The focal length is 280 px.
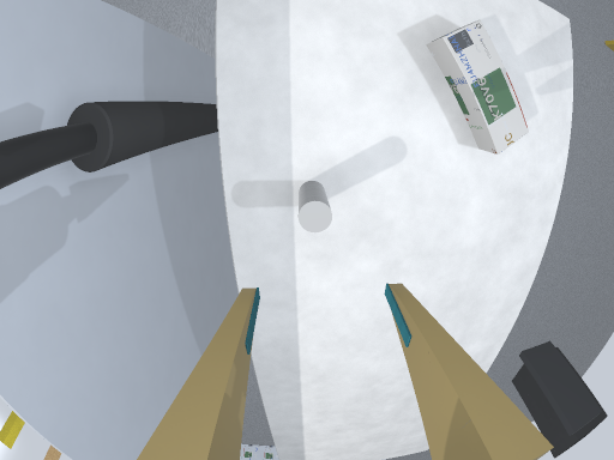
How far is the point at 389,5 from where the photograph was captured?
22.1cm

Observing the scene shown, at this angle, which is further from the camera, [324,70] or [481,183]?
[481,183]

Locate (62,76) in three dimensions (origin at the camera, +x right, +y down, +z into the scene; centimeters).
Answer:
(-31.2, -19.7, 21.2)

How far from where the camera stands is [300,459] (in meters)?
0.645

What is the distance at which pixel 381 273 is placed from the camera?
35.7 cm

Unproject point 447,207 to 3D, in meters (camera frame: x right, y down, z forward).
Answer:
(0.181, -0.028, 0.321)

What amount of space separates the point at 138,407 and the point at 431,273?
1.788ft

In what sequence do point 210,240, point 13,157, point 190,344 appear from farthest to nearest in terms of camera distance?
1. point 210,240
2. point 190,344
3. point 13,157

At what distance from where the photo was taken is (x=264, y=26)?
23.2 centimetres

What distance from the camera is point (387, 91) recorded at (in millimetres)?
264

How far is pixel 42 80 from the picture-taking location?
0.180 metres

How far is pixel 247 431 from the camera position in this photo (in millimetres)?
2105

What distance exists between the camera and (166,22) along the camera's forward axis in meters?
0.839

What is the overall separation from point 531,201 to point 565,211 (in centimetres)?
165.1

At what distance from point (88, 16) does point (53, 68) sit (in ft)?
0.367

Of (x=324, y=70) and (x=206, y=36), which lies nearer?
(x=324, y=70)

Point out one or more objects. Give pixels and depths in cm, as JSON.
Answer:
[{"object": "box", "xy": [480, 86], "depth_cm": 22.1}, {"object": "cylinder", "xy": [313, 207], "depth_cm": 23.9}]

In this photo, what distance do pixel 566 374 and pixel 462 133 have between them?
9.049ft
